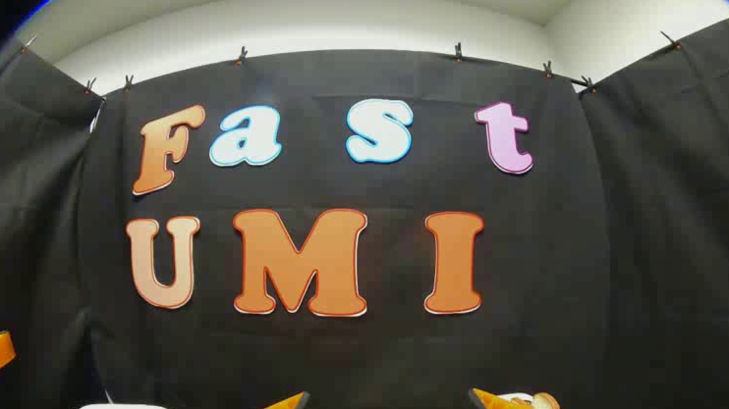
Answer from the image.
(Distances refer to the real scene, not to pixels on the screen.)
Straight-line distance, pixel (383, 275) to pixel (428, 324): 0.208 m.
In camera coordinates, pixel (474, 49) has a depth of 1.159 m.
In camera coordinates, pixel (201, 302) has a depth of 0.807 m.
From pixel (549, 147) to pixel (629, 158) it is 0.316 m.
In camera coordinates, pixel (383, 275) has a depth of 0.843 m.
